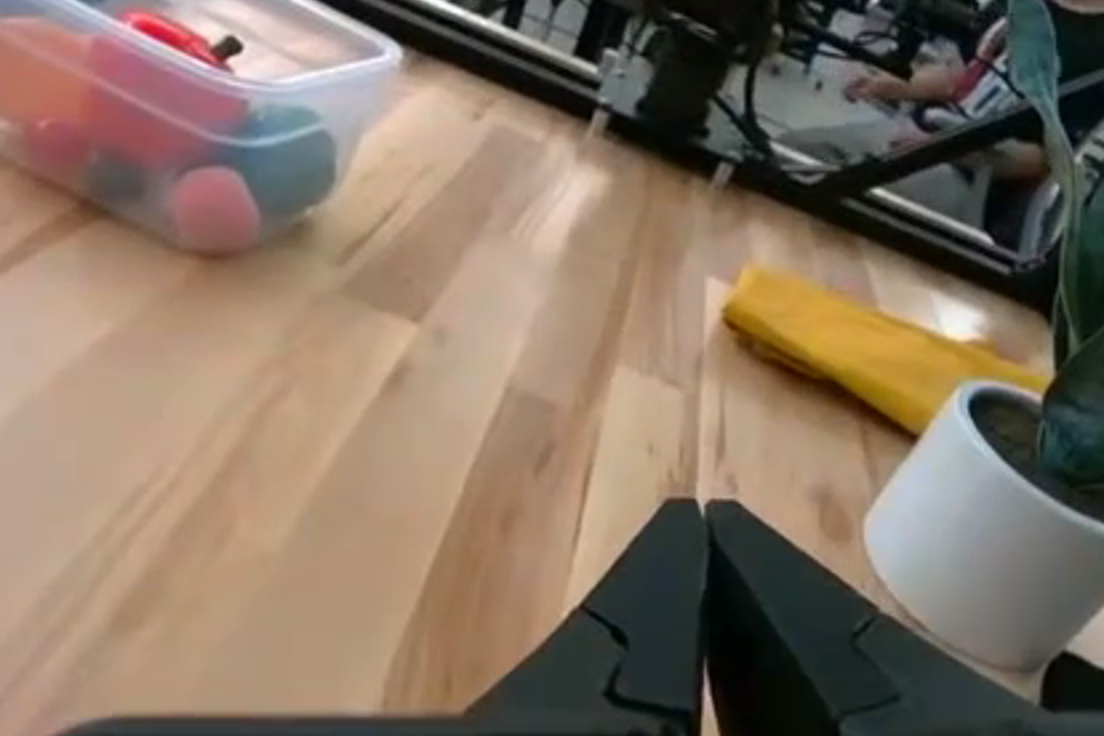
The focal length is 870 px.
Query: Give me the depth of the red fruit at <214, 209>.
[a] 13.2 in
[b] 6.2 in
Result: a
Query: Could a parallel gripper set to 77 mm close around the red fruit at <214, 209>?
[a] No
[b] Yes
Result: b
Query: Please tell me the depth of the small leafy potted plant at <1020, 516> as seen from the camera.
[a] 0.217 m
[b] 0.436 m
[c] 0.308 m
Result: c
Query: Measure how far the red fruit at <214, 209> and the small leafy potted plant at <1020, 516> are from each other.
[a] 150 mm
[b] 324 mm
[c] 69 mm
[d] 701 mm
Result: b
